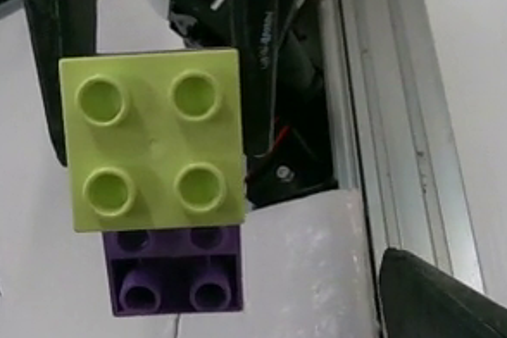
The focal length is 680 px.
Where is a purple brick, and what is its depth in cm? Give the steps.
Location: (164, 271)
Edge pixels: (109, 274), (239, 268)
Span in pixels = √((239 - 109)² + (274 - 268)²) = 130 px
Physical span ≈ 3.0 cm
Depth = focal length · physical span / span in pixels = 680 · 3.0 / 130 = 15.7 cm
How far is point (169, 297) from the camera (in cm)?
15.8
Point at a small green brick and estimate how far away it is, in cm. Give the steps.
Location: (152, 119)
Edge pixels: (148, 53), (158, 229)
Span in pixels = √((158 - 148)² + (229 - 53)²) = 176 px
Physical span ≈ 3.1 cm
Depth = focal length · physical span / span in pixels = 680 · 3.1 / 176 = 12.0 cm
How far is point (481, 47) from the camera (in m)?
0.48
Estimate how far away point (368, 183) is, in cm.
47.8
